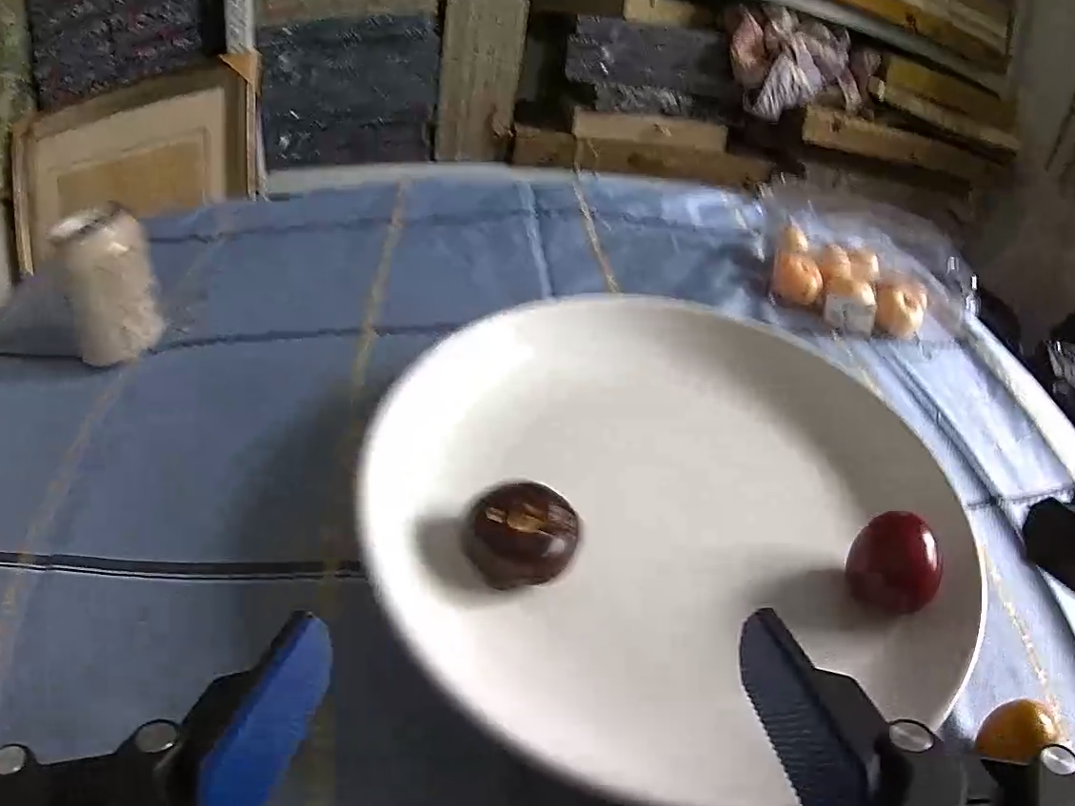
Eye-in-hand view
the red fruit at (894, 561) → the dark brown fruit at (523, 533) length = 14.4 centimetres
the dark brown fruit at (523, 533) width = 4.0 centimetres
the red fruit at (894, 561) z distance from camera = 19.4 centimetres
